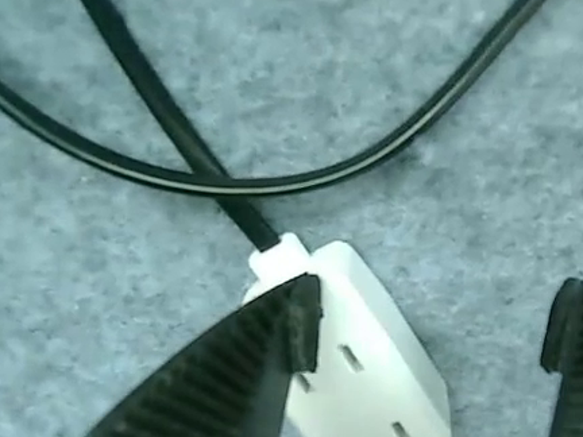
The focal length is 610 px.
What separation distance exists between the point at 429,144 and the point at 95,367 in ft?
0.330

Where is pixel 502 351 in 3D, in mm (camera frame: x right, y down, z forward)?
(51, 32, 146)

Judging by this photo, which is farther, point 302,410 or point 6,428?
point 6,428

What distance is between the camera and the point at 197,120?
0.123 m

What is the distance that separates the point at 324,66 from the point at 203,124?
0.027 meters

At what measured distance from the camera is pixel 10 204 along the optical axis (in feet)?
0.453

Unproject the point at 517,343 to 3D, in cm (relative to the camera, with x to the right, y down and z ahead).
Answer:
(5.4, 3.0, 14.4)

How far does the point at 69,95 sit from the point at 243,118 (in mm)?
34

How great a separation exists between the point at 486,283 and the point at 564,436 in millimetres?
56

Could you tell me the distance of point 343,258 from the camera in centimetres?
13.1

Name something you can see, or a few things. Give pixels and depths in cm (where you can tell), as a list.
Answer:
- white outlet socket (369, 397): 13.8 cm
- curved cord (424, 119)

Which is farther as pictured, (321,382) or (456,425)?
(456,425)

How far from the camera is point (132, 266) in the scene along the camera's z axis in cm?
14.3

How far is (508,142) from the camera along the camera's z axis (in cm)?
11.8

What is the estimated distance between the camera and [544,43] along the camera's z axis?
107 millimetres

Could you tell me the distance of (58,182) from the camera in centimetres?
13.4

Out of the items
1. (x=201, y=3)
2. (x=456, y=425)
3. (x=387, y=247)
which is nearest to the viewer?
(x=201, y=3)

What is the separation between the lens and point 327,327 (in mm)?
132
